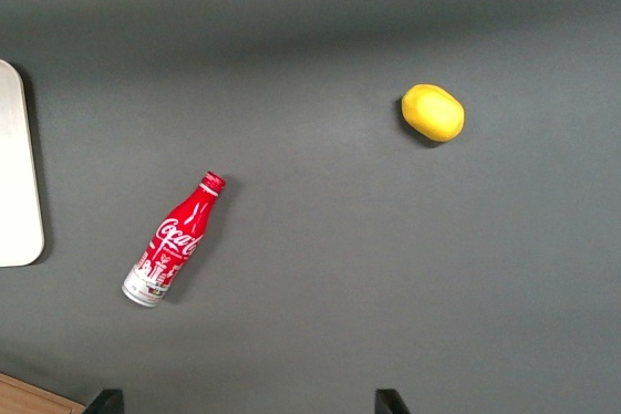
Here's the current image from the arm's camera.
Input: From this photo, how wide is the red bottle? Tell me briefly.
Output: The real-world width of the red bottle is close to 0.052 metres.
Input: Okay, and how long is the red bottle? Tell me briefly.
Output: Judging from the image, the red bottle is about 0.196 metres long.
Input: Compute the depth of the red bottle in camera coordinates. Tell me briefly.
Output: Relative to the camera, the red bottle sits at a depth of 0.533 metres.
